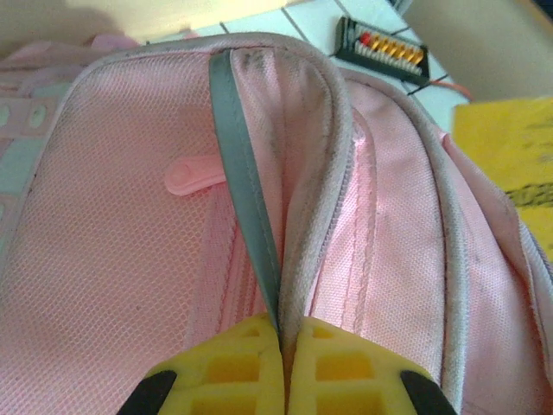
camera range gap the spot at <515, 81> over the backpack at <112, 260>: 37.8 cm
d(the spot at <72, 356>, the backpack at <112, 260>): 3.8 cm
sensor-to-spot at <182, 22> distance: 39.9 cm
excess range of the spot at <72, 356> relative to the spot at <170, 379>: 6.7 cm
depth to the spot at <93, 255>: 13.8 cm
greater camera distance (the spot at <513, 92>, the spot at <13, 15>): The spot at <513, 92>
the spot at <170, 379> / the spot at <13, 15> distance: 36.5 cm
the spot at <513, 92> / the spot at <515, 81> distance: 1.6 cm
